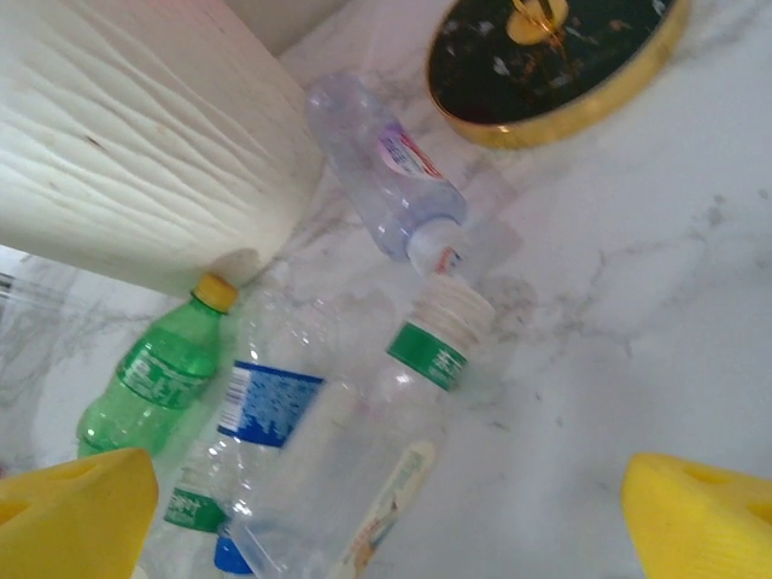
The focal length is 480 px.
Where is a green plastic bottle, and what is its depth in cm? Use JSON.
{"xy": [167, 368], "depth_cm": 32.7}
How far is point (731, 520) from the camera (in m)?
0.066
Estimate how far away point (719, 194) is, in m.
0.212
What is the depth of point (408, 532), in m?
0.240
